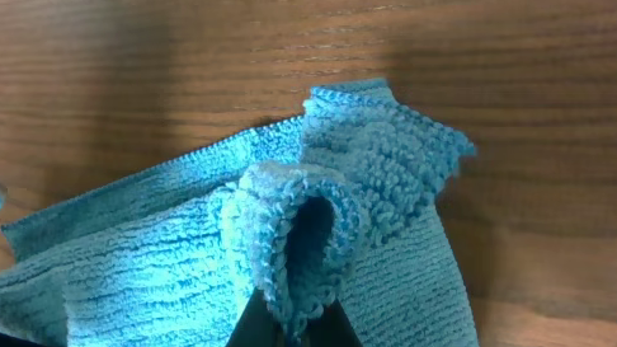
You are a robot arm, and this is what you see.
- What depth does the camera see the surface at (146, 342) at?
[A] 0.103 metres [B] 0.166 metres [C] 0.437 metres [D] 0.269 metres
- [B] 0.166 metres
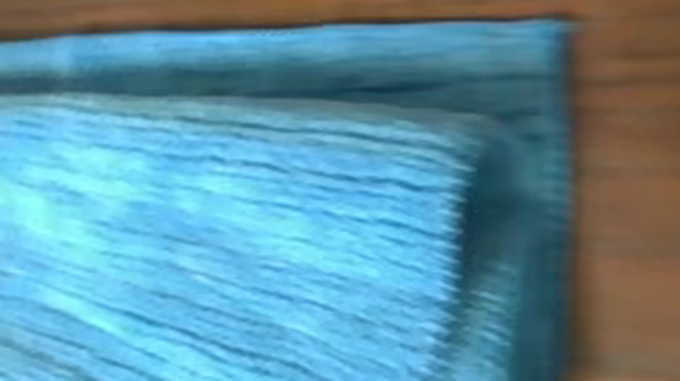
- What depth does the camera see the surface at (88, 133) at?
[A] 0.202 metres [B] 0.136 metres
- [A] 0.202 metres
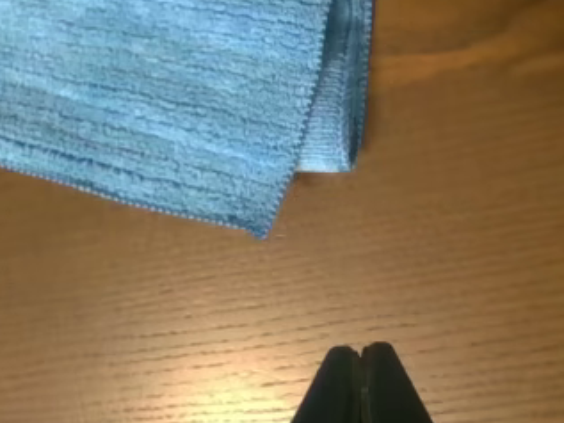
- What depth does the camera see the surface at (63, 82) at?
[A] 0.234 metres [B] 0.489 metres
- [A] 0.234 metres
